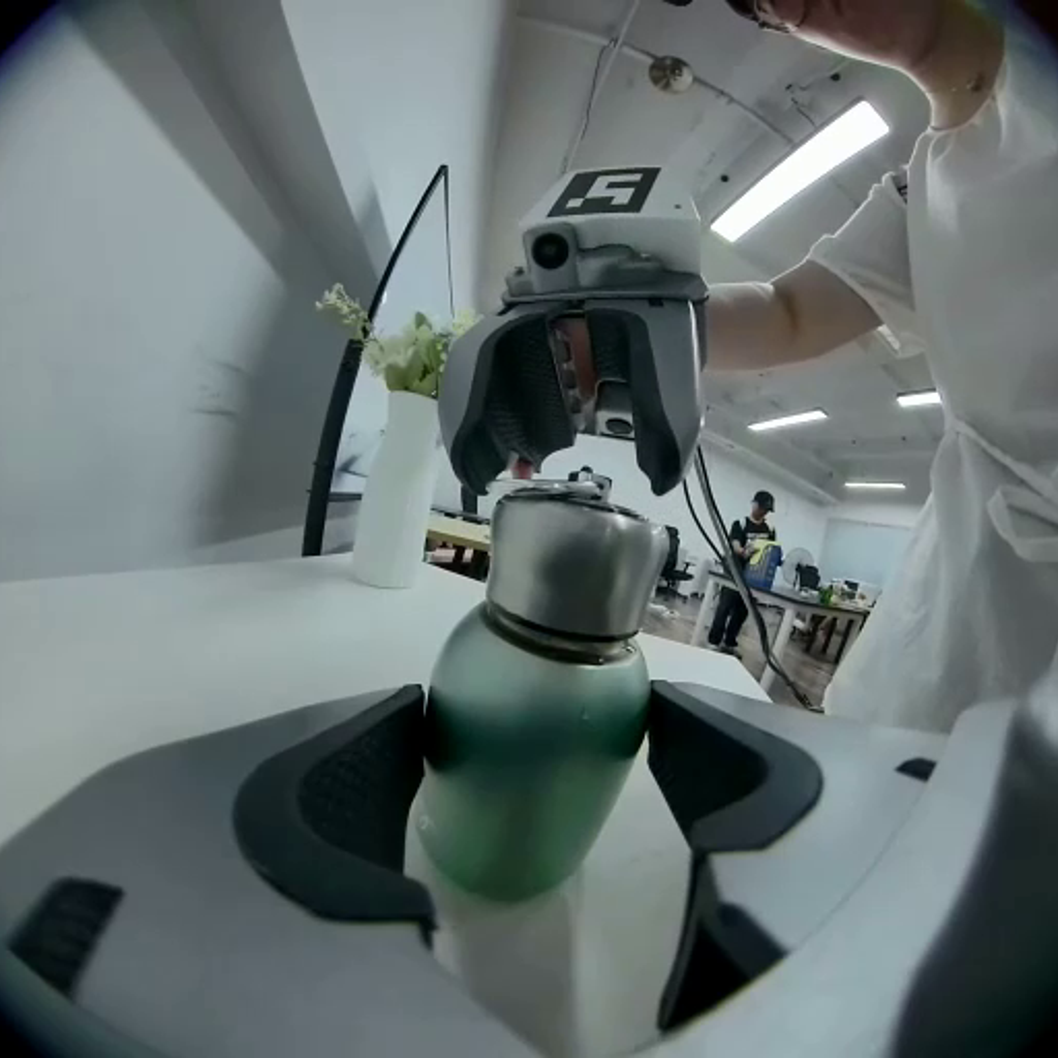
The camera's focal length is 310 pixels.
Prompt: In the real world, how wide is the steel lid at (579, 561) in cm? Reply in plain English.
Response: A grasp on the steel lid at (579, 561) requires a jaw opening of about 5.1 cm.

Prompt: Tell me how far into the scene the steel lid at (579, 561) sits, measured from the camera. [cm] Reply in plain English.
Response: The distance from the camera to the steel lid at (579, 561) is 8.4 cm.

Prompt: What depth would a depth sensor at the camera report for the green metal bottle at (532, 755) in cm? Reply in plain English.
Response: The z-distance from the camera to the green metal bottle at (532, 755) is 7.7 cm.

